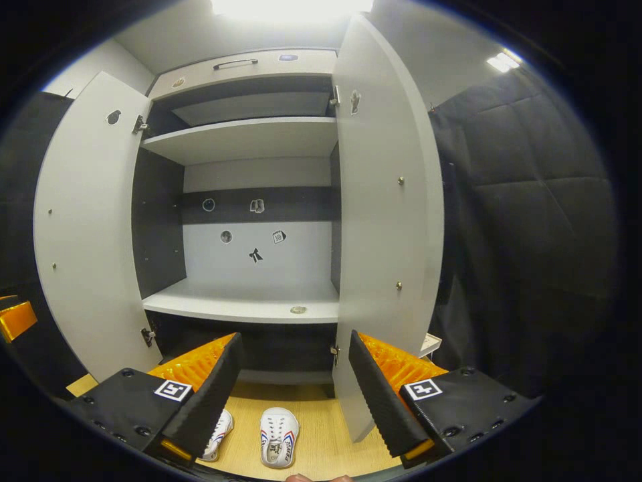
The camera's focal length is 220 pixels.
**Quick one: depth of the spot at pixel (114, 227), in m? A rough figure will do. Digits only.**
0.28

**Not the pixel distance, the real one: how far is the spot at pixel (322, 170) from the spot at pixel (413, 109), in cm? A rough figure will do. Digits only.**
55

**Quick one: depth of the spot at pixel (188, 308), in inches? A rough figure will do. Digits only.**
15

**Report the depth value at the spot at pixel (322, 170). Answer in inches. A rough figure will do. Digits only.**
25

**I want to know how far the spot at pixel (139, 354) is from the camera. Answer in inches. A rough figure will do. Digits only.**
11

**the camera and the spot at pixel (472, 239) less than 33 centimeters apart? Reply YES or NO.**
NO.

